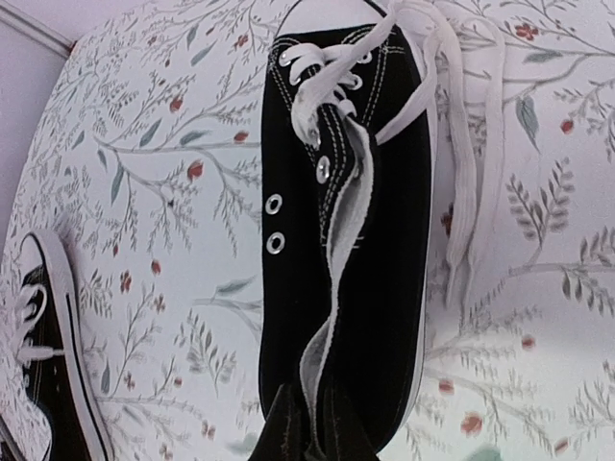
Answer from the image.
[request] camera to the surface at column 457, row 417 distance pls
Report lengths in centimeters. Roughly is fine. Number only.
[reply] 13
[request] camera to the surface at column 547, row 211 distance pls
Report lengths in centimeters. Roughly is fine. Number only.
[reply] 13
[request] camera to the surface at column 162, row 203 distance pls
Report lengths in centimeters. Roughly is fine. Number only.
[reply] 23
